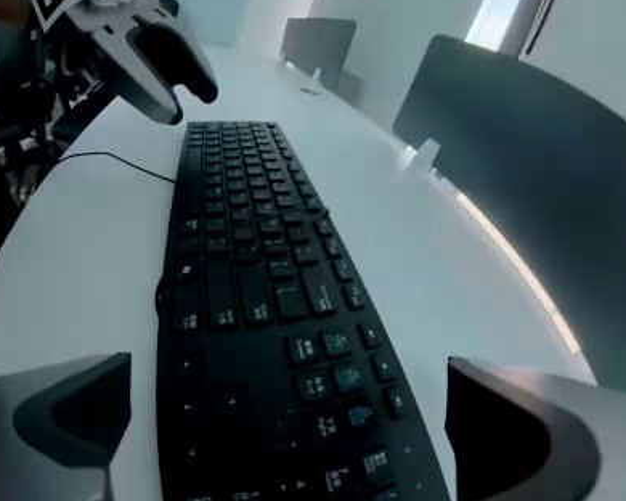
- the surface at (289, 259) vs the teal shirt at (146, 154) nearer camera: not in frame
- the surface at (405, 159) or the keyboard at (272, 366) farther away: the surface at (405, 159)
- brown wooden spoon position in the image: brown wooden spoon not found
